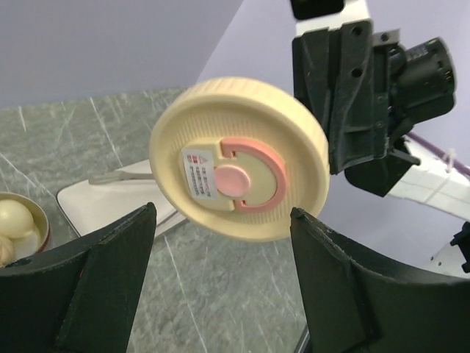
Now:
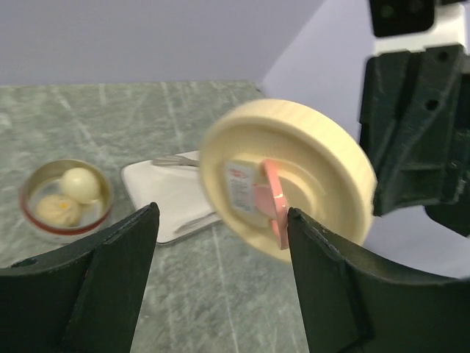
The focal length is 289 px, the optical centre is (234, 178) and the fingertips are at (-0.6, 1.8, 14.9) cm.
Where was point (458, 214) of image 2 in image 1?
[371, 174]
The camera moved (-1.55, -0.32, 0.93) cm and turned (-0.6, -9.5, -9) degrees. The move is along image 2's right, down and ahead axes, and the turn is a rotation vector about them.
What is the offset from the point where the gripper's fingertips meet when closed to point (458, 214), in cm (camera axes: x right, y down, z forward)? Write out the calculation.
Match in image 1: (371, 174)
Lens distortion: too large to triangulate
Estimated depth ≈ 26.7 cm
Right of the camera ≈ 21.1 cm
Down from the camera ≈ 3.4 cm
From the fingertips = (right, down, depth) − fingertips = (21.1, 3.4, 26.7) − (-0.6, 1.8, 14.9) = (21.7, 1.6, 11.8) cm
Between the fingers? no
